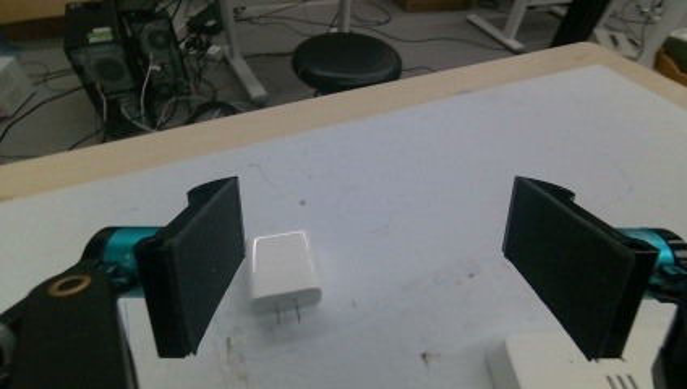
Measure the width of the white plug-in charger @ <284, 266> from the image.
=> Approx. 45 mm.
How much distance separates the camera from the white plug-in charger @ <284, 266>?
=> Approx. 238 mm.
